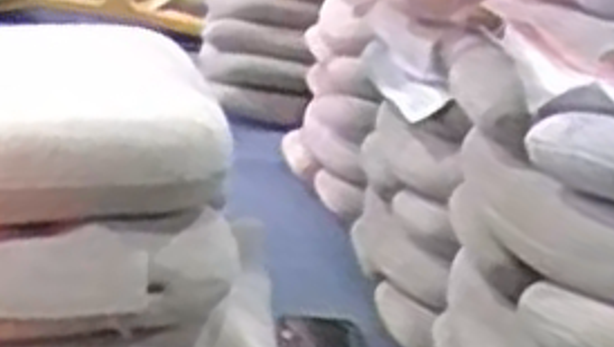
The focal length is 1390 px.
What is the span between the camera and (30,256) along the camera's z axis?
62.0 centimetres

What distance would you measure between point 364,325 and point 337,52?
49.0 cm

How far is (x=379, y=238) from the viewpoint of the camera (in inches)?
57.47

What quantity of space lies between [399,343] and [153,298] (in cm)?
74.1

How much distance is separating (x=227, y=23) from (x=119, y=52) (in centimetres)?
169.4

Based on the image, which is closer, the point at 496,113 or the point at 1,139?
the point at 1,139

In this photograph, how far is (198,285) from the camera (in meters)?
0.631

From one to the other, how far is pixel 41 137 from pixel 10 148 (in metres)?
0.016

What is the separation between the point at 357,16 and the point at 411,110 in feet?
1.156

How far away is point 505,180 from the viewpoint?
959mm

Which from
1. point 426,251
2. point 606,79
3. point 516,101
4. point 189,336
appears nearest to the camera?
point 189,336

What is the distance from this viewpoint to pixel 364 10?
5.243 ft

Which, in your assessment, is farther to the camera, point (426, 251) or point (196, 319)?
point (426, 251)

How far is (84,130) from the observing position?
2.047 ft

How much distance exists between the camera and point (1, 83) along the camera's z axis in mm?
900

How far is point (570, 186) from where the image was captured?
85.1 cm

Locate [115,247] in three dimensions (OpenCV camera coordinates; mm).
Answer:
(-85, 33, 614)

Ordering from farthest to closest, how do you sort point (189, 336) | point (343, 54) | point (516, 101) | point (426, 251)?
point (343, 54) → point (426, 251) → point (516, 101) → point (189, 336)

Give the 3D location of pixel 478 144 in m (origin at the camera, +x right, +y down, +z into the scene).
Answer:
(0.128, -0.022, 1.038)

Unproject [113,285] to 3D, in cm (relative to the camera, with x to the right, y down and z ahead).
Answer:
(-8.3, 4.8, 59.9)

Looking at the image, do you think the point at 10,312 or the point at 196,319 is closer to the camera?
the point at 10,312

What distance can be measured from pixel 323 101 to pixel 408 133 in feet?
1.699

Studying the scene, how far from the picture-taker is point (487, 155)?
1.012 m
